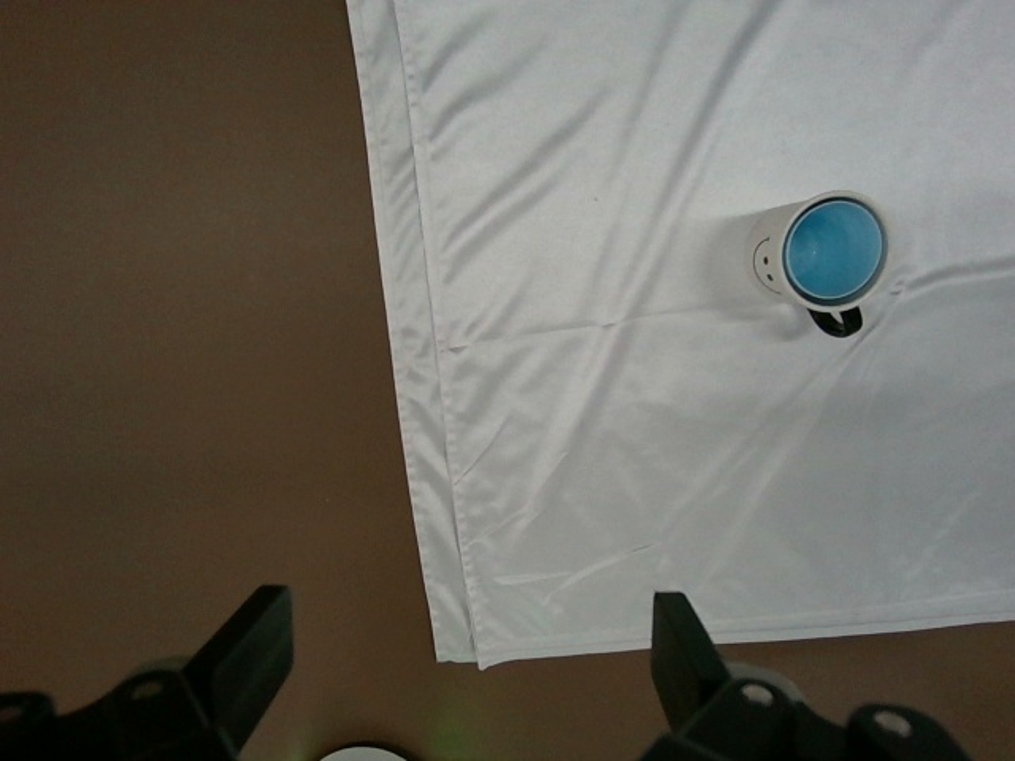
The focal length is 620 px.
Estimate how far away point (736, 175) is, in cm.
55.6
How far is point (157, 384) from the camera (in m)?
0.588
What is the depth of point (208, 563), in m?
0.626
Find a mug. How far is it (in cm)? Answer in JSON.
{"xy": [815, 249], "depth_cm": 55.4}
